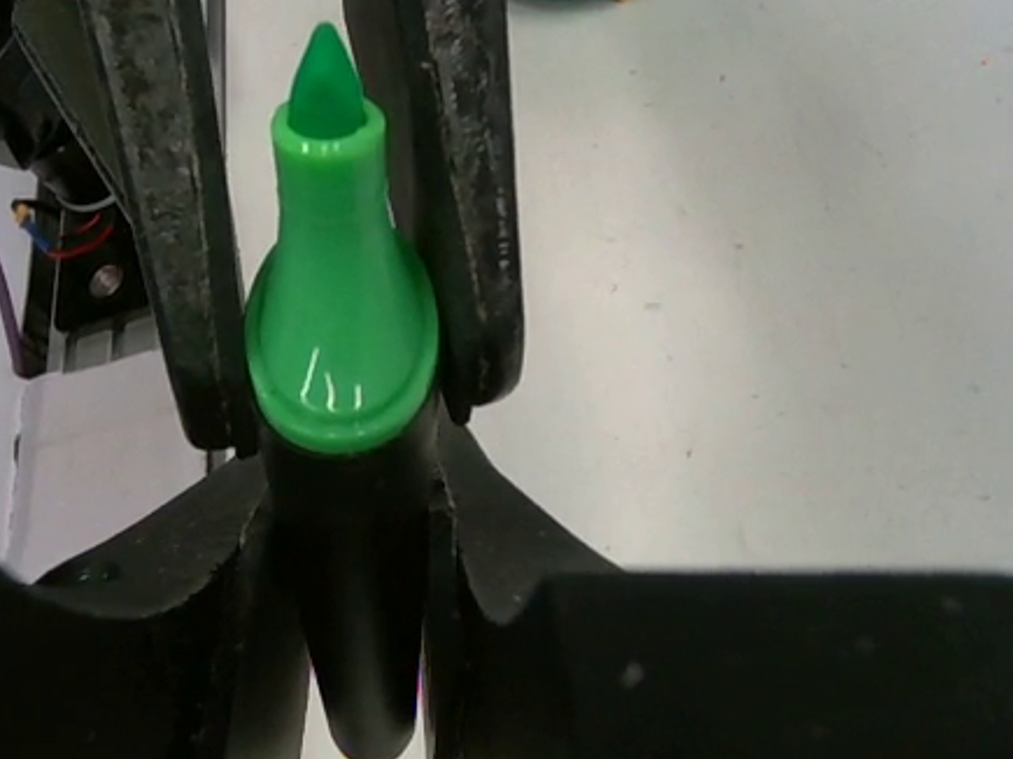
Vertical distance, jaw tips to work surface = 226 mm
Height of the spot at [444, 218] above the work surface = 292 mm
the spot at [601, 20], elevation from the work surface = 0 mm
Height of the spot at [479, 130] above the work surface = 295 mm
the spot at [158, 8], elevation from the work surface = 312 mm
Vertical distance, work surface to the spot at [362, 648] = 250 mm
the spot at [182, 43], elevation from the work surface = 309 mm
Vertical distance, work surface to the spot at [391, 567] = 263 mm
